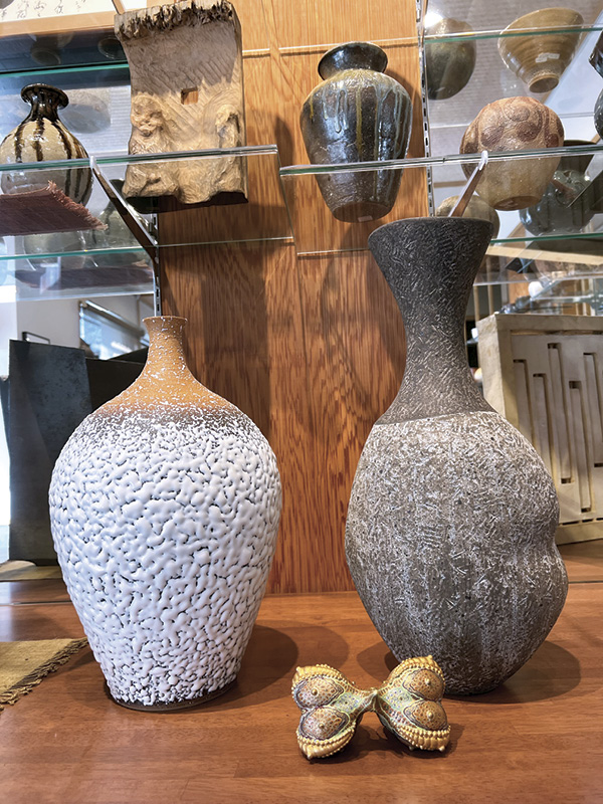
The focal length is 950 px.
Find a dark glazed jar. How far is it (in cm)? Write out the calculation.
Position in the image: (356, 129)
Edges: (354, 42), (360, 219)
Span in pixels = sqrt((360 - 354)^2 + (219 - 42)^2) = 177 px
True span: about 21.7 cm
Depth = focal length * true span / span in pixels = 950 * 21.7 / 177 = 116.5 cm
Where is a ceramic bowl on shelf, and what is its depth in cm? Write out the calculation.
Position in the image: (511, 138)
Edges: (508, 209), (520, 97)
Span in pixels = sqrt((520 - 508)^2 + (209 - 97)^2) = 113 px
True span: about 14.2 cm
Depth = focal length * true span / span in pixels = 950 * 14.2 / 113 = 119.4 cm
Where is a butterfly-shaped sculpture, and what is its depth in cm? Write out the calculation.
Position in the image: (388, 700)
Edges: (302, 711), (440, 702)
Span in pixels = sqrt((440 - 302)^2 + (711 - 702)^2) = 138 px
True span: about 12.7 cm
Depth = focal length * true span / span in pixels = 950 * 12.7 / 138 = 87.4 cm
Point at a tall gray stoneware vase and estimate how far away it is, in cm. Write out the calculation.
Position in the image: (450, 483)
Edges: (422, 218), (470, 692)
Span in pixels = sqrt((470 - 422)^2 + (692 - 218)^2) = 476 px
True span: about 47.2 cm
Depth = focal length * true span / span in pixels = 950 * 47.2 / 476 = 94.2 cm
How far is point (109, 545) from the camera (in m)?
0.94
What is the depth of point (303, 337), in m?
1.35
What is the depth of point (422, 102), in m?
1.35
